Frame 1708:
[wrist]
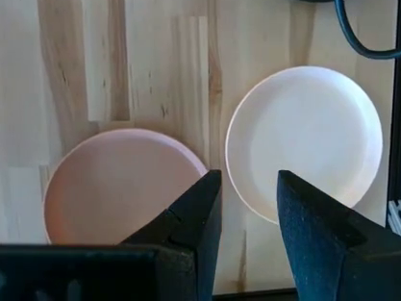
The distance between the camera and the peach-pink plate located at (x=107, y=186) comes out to 14in.
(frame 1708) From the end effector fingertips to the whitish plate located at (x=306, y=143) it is 11in.
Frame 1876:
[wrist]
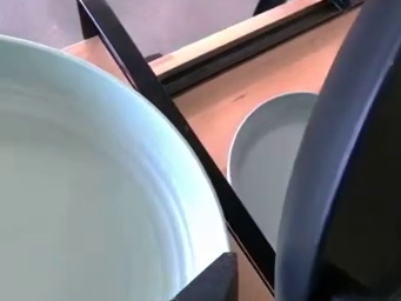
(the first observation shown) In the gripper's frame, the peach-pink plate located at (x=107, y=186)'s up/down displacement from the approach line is 5in down.
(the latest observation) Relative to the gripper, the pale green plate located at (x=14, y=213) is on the left.
